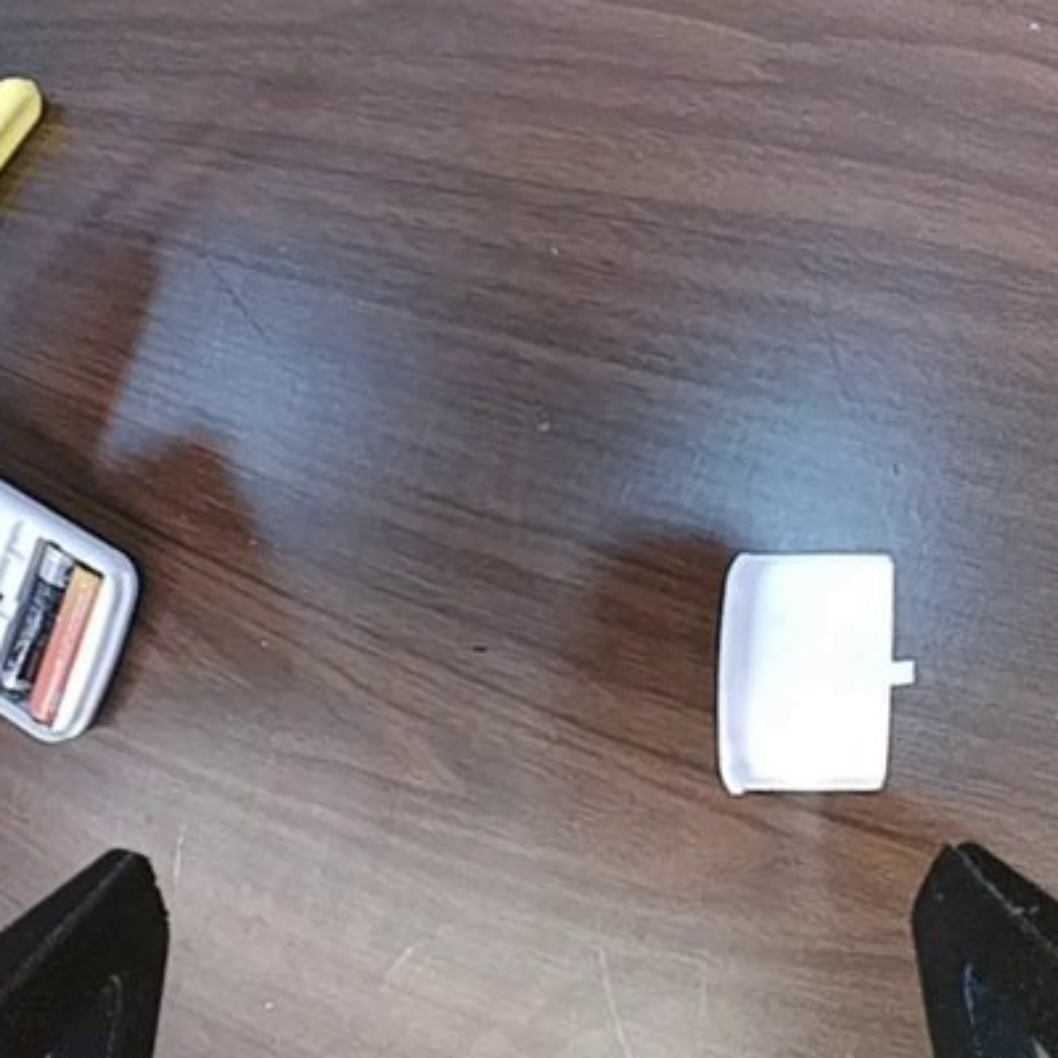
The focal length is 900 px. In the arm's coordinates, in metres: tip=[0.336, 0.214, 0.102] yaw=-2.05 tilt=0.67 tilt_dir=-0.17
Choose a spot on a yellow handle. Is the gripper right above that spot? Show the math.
Yellow handle: at (6, 112)
Spot straight below the gripper: (644, 786)
Gap right in the image ~ -0.187 m
Gap up in the image ~ 0.188 m
Image right, in the arm's axes = (cos(yaw), sin(yaw)) = (cos(-2.05), sin(-2.05)) = (-0.461, -0.887)
Image up, in the arm's axes = (-sin(yaw), cos(yaw)) = (0.887, -0.461)
Move = gap right * image right + gap up * image up = -0.187 * (-0.461, -0.887) + 0.188 * (0.887, -0.461) = (0.253, 0.079) m
Goal = tip + move = (0.336, 0.214) + (0.253, 0.079) = (0.589, 0.293) m
Length of the move = sqrt(0.253**2 + 0.079**2) = 0.265 m
Lined up (within 0.02 m)? 0.265 >= 0.02, so no
